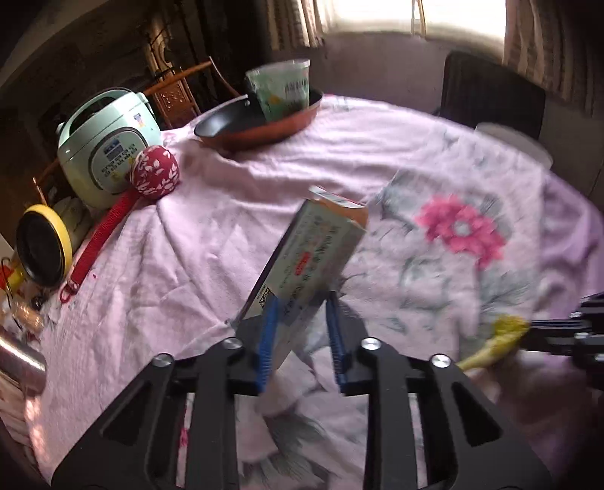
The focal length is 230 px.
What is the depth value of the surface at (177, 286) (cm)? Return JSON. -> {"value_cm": 18.5}
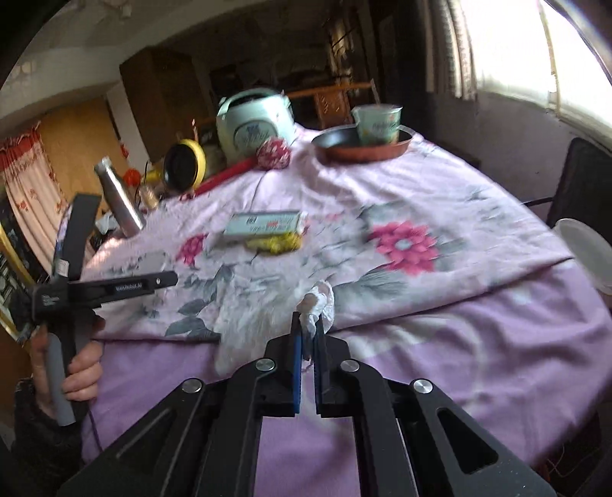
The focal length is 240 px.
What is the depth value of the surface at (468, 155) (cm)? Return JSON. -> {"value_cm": 111.0}
